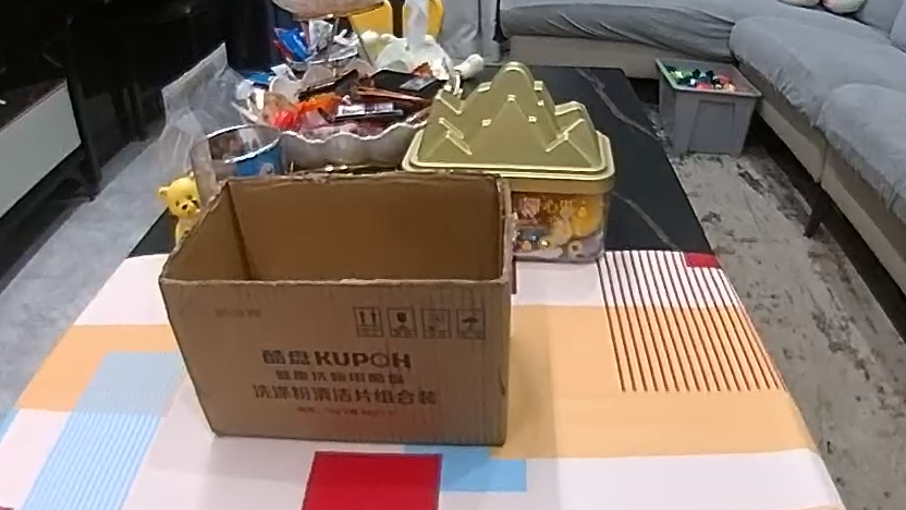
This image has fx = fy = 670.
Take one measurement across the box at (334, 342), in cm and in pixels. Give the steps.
Actual span ≈ 20.6 cm
Edges: (333, 440), (337, 175)
Span in the image = √((337 − 333)² + (440 − 175)²) = 265 px
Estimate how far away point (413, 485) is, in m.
0.46
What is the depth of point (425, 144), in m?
0.65
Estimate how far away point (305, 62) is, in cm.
106.5
